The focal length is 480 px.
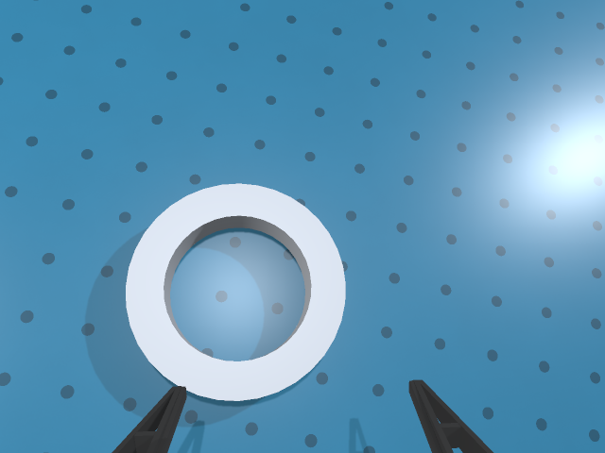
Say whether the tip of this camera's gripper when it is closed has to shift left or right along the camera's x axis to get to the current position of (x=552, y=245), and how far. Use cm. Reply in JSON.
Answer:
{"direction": "right", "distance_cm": 16.1}

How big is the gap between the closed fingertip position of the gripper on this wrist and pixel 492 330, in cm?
17.6

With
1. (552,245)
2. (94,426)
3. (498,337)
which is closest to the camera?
(94,426)

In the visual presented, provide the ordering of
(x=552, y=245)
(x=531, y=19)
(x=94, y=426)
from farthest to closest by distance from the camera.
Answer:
(x=531, y=19)
(x=552, y=245)
(x=94, y=426)

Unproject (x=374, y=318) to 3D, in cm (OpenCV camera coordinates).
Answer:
(4.2, 5.3, 27.5)

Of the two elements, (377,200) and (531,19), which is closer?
(377,200)

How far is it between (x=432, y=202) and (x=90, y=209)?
0.206 metres

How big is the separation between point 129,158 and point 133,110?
0.031 metres

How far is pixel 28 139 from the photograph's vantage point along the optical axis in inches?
10.95

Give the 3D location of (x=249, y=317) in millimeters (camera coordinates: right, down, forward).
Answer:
(-30, 51, 266)

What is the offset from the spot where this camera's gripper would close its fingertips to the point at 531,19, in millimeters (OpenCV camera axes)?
(171, -205, 202)

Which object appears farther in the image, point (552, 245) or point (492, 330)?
point (552, 245)

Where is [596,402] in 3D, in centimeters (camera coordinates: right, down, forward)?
(17.2, 10.3, 27.8)

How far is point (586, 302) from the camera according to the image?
295mm

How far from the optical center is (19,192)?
0.269 metres

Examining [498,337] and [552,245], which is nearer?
[498,337]

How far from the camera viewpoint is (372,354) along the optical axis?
0.269 metres

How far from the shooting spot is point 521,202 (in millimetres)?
308

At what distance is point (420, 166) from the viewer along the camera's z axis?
1.004 ft

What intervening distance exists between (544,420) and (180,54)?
1.026ft

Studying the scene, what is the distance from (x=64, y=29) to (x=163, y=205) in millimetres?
134

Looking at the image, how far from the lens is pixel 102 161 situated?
280mm

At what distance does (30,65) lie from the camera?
29.1 centimetres

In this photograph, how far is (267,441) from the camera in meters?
0.250

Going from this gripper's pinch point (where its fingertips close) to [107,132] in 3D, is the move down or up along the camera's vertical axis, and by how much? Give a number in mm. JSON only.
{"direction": "up", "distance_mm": 108}

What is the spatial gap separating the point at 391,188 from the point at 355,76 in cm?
8.1

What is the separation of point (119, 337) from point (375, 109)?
209 millimetres
